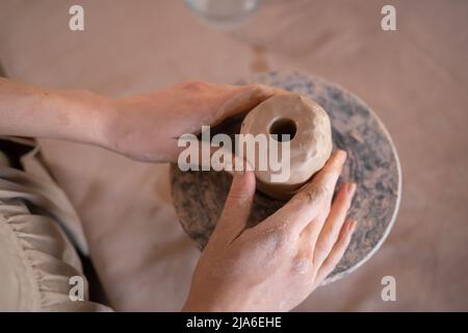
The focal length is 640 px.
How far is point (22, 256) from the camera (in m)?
0.537
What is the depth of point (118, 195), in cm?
74.6
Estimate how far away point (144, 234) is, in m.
0.723
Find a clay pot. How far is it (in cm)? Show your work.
Pixel: (300, 142)
Edges: (286, 198), (293, 94)
Size in the image = √((293 − 286)² + (198 − 94)²) = 104 px
Real size ≈ 8.7 cm
Depth = focal length × real size ÷ size in the image = 640 × 8.7 ÷ 104 = 53.5 cm
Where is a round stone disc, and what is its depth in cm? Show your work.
Pixel: (356, 170)
Edges: (173, 190), (397, 159)
Size in the image = √((397 − 173)² + (190 − 159)²) = 226 px
Real size ≈ 21.4 cm
Depth = focal length × real size ÷ size in the image = 640 × 21.4 ÷ 226 = 60.6 cm
